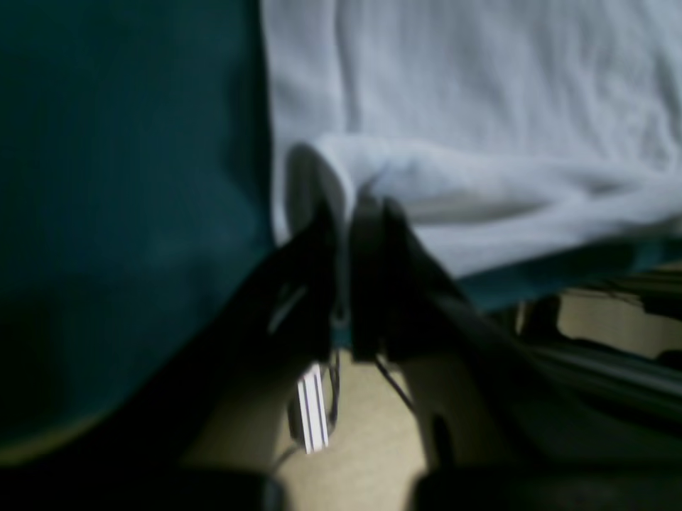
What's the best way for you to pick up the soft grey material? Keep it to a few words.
Pinch a fold and lift slowly.
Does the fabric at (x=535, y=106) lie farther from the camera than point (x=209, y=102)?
yes
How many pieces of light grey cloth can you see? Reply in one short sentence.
I can see one piece of light grey cloth.
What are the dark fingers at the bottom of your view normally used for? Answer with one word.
Grasping
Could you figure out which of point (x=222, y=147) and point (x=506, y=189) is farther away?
point (x=506, y=189)
